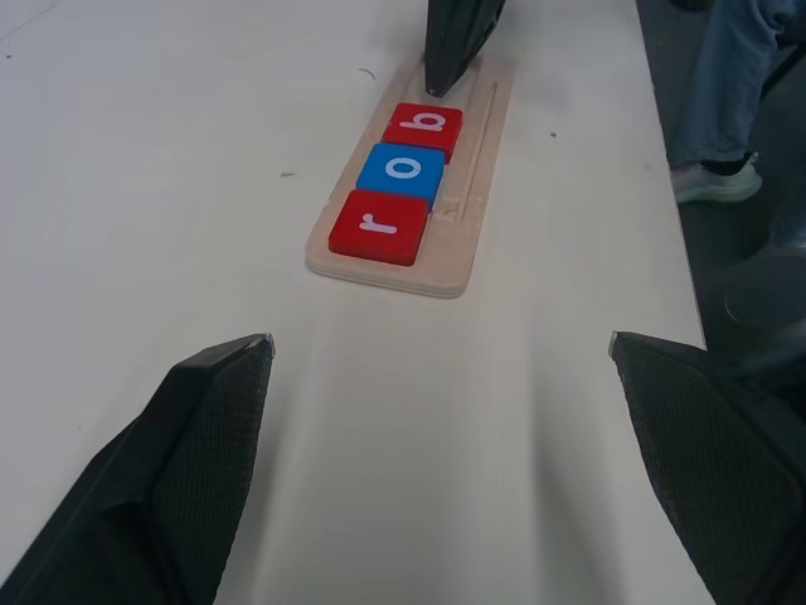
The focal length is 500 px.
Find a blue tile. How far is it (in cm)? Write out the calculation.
Pixel: (396, 169)
Opposite edges: (366, 161), (439, 180)
Size in pixels = √((439 − 366)² + (180 − 161)²) = 75 px
Real size ≈ 3.3 cm
Depth = focal length × real size / size in pixels = 500 × 3.3 / 75 = 22.0 cm
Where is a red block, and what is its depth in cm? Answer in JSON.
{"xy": [418, 125], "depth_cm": 23.6}
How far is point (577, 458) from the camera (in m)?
0.149
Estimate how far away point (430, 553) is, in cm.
13.3
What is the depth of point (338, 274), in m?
0.189
